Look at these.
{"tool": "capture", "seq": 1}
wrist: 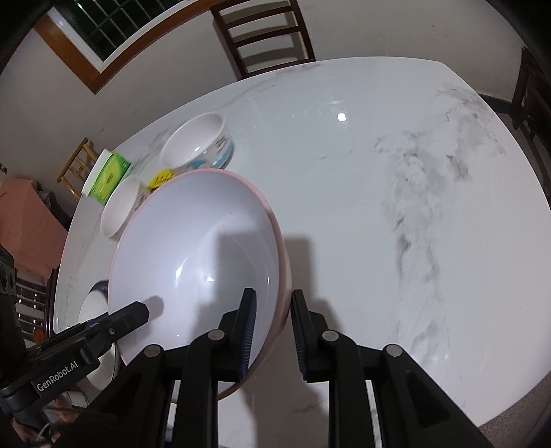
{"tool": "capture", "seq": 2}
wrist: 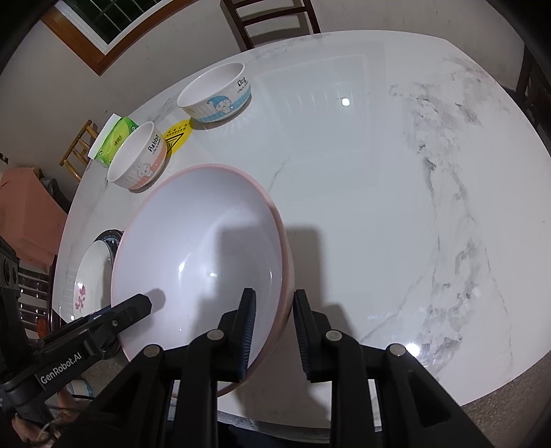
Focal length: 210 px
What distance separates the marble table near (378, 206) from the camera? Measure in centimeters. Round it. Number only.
17
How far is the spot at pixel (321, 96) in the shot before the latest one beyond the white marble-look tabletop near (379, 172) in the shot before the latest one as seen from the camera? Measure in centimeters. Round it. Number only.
9
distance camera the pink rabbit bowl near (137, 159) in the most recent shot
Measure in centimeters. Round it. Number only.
23
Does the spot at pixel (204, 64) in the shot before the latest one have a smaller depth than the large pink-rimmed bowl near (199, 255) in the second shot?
No.
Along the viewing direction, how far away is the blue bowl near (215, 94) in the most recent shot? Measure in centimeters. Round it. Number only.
21
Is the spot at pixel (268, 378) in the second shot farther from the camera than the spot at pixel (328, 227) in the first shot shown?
No.
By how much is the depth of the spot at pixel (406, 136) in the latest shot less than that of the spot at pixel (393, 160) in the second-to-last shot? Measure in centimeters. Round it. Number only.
4
